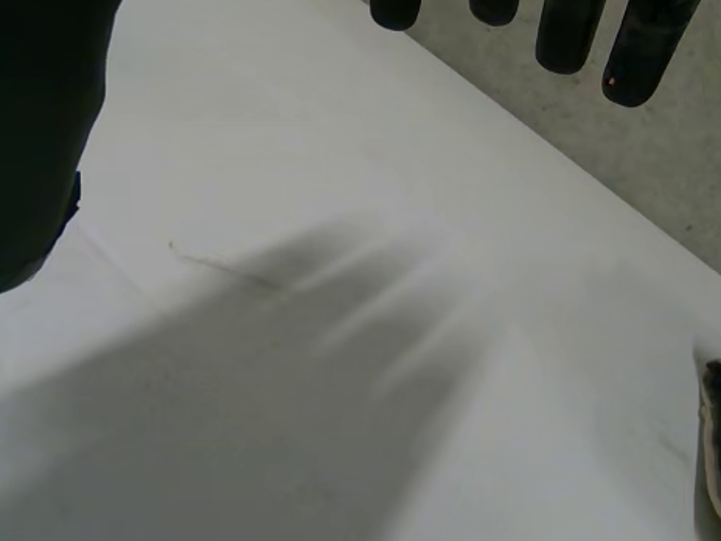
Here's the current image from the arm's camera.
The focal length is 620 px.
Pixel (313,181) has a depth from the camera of 11.6 inches.
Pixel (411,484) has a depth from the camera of 7.3 inches.
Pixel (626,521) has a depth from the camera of 8.8 inches.
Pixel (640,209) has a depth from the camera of 24.3 inches.
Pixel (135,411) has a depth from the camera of 6.2 inches.
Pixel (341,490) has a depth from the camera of 6.7 inches.
